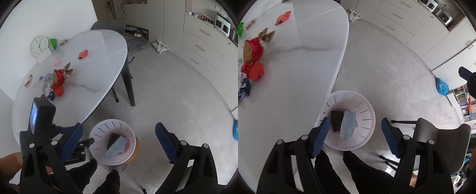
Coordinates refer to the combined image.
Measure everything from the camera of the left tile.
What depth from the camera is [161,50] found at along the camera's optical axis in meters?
1.50

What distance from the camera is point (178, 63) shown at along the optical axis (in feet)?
4.38

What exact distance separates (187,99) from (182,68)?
633 mm

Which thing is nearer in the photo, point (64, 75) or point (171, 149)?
point (171, 149)

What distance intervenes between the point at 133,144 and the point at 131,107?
2.124ft

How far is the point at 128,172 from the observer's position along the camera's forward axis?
2.324 ft

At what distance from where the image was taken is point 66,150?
6.6 cm

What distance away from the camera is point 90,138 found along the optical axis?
192 millimetres

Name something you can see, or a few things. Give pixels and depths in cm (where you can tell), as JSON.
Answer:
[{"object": "green wrapper", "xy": [53, 43], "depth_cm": 68.6}, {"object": "white clock", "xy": [39, 46]}, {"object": "orange wrapper", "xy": [83, 54], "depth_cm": 45.9}, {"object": "tote", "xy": [161, 46], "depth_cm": 150.3}, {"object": "white table", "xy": [97, 67], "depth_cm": 39.4}, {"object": "white slotted bin", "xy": [101, 128], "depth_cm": 52.7}]

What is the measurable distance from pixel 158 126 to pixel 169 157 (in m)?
0.04

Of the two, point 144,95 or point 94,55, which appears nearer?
point 94,55

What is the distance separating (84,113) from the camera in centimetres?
28.5

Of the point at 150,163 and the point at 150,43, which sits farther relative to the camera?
the point at 150,43

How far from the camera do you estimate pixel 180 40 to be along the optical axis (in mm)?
1104

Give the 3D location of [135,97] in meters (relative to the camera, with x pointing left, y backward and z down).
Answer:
(-0.204, -1.140, -0.011)

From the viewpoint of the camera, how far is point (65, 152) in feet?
0.21

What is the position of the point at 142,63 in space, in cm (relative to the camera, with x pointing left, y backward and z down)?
(-40.3, -143.7, -57.8)

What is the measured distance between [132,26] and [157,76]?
1.72 m
